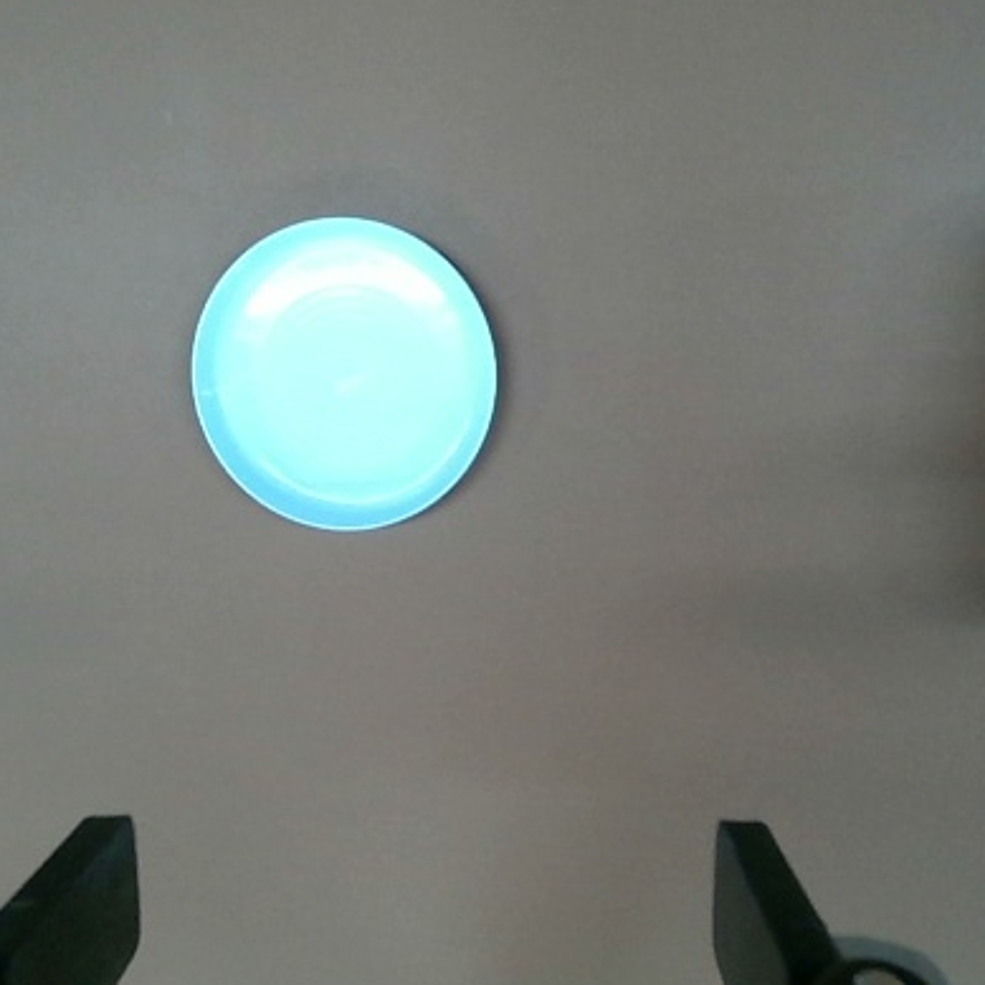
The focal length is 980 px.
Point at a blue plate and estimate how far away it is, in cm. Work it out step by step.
Pixel: (340, 353)
Edge pixels: (344, 219), (344, 527)
Span in pixels = 527 - 219 = 308 px
Actual span ≈ 18.5 cm
Distance = focal length · actual span / span in pixels = 980 · 18.5 / 308 = 58.9 cm
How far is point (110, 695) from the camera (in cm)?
65.6
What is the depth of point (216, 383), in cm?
60.2
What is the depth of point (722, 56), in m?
0.551
